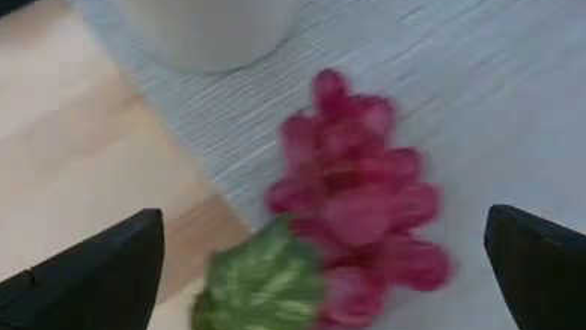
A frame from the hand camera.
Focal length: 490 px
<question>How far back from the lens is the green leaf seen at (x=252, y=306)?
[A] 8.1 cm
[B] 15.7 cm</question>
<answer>[B] 15.7 cm</answer>
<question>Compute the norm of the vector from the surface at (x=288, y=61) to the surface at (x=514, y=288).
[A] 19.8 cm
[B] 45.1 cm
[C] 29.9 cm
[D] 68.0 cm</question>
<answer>[A] 19.8 cm</answer>
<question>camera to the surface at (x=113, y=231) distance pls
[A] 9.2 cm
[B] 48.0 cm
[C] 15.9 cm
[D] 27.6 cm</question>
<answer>[A] 9.2 cm</answer>
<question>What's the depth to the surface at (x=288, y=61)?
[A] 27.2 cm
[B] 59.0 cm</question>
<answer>[A] 27.2 cm</answer>
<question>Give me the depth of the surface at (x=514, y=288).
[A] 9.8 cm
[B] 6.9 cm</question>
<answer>[A] 9.8 cm</answer>
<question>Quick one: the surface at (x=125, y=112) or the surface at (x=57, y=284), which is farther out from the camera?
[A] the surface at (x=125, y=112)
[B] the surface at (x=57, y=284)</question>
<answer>[A] the surface at (x=125, y=112)</answer>
